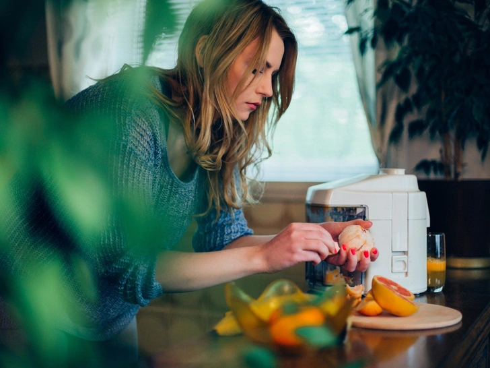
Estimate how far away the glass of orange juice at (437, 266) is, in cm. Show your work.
Opposite edges: (436, 233), (436, 292)
Real span ≈ 11.2 cm
Span in the image = 292 - 233 = 59 px
Focal length ≈ 480 px
Depth = focal length × real span / span in the image = 480 × 11.2 / 59 = 91.1 cm
